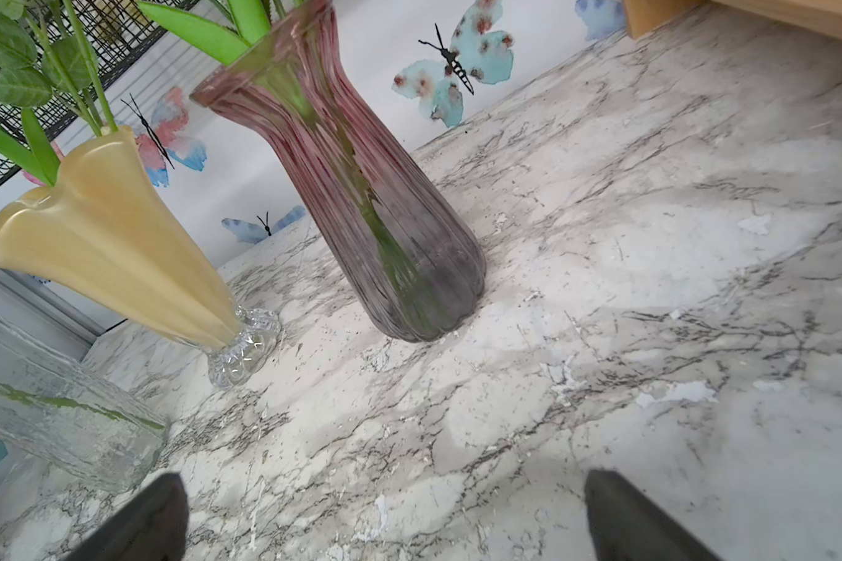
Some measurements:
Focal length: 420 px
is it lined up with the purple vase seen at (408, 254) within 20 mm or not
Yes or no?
No.
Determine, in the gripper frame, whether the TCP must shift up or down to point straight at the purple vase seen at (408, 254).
Down.
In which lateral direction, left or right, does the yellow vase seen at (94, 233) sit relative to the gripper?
Left.
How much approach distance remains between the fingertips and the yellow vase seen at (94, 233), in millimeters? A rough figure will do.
217 mm.
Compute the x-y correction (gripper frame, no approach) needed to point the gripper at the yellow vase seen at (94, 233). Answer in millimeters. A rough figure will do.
209 mm left / 29 mm down.
